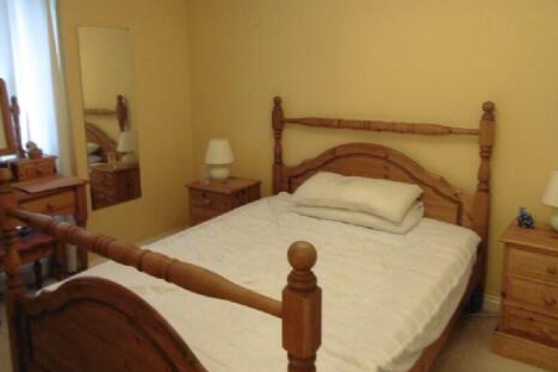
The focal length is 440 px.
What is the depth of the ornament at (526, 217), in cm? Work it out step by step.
Edges: (525, 207), (525, 228)
Physical size ≈ 11.2 cm
Size in pixels = 228 - 207 = 21 px
Depth = focal length * physical size / size in pixels = 440 * 11.2 / 21 = 234.7 cm
